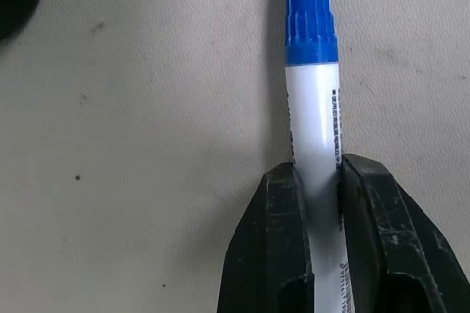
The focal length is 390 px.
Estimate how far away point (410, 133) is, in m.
0.108
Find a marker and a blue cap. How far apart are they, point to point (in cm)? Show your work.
Marker: at (313, 79), depth ~ 9.2 cm
Blue cap: at (311, 35), depth ~ 9.1 cm
Offset across the image ~ 1.0 cm
Depth offset = 9.2 - 9.1 = 0.1 cm
Total distance = sqrt(offset across the image**2 + depth offset**2) = sqrt(1.0**2 + 0.1**2) = 1.0 cm
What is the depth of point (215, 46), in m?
0.107
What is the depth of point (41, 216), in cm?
11.9
